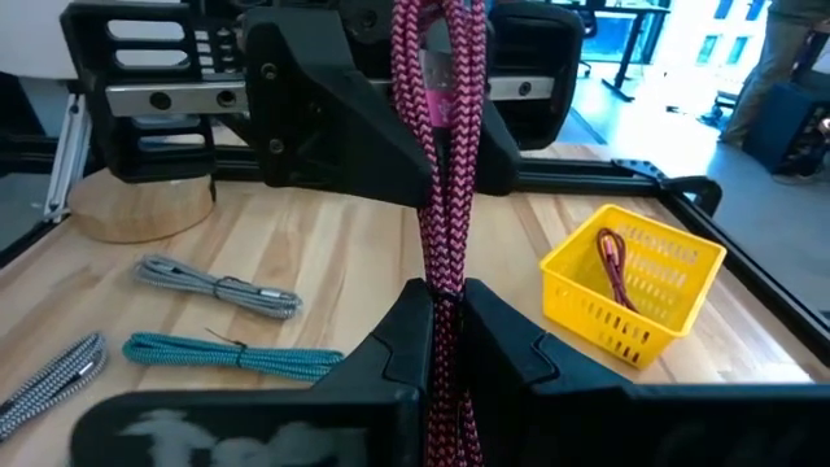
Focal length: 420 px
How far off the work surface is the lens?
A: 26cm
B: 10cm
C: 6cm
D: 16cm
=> A
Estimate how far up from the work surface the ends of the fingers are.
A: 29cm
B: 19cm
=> B
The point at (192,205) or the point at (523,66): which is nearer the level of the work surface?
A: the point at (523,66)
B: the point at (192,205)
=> B
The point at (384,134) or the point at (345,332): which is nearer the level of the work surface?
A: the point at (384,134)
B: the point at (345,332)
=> B
